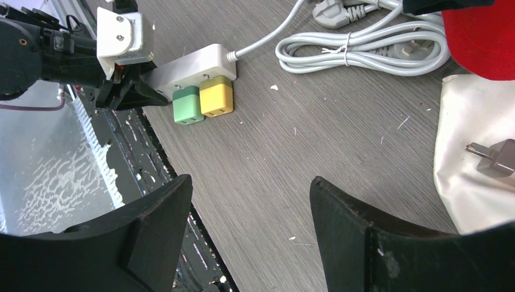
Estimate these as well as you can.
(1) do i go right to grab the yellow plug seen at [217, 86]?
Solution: no
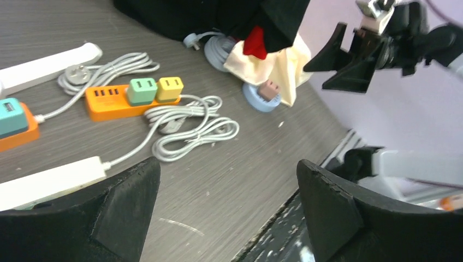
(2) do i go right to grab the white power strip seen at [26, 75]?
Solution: no
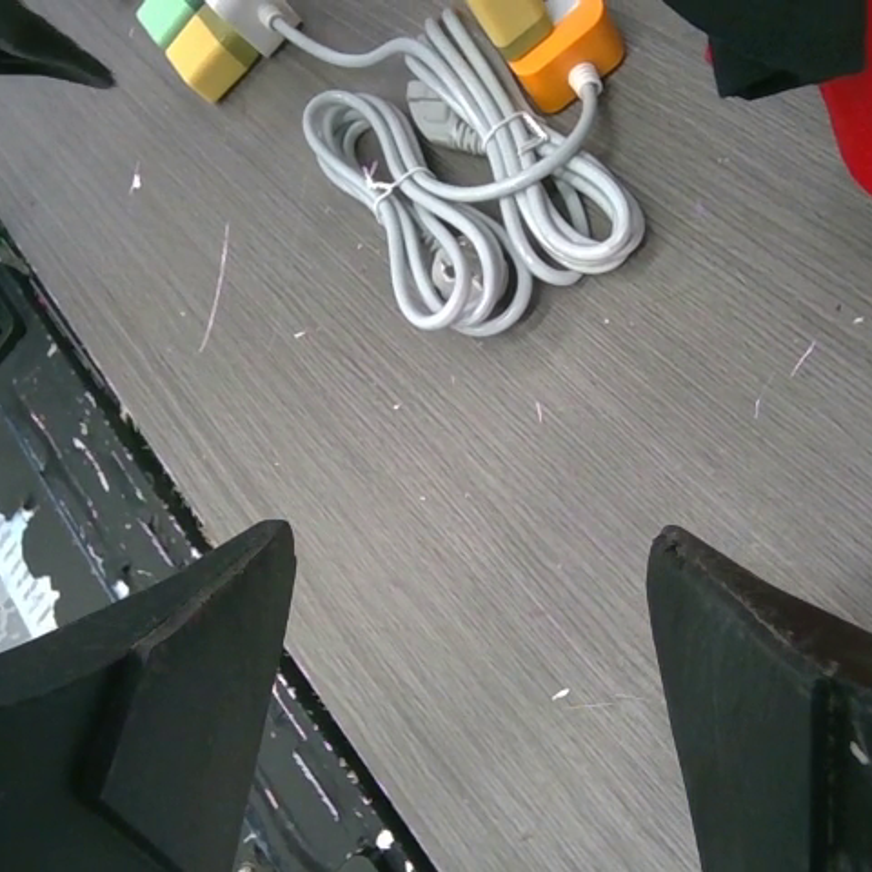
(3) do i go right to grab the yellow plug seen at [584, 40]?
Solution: yes
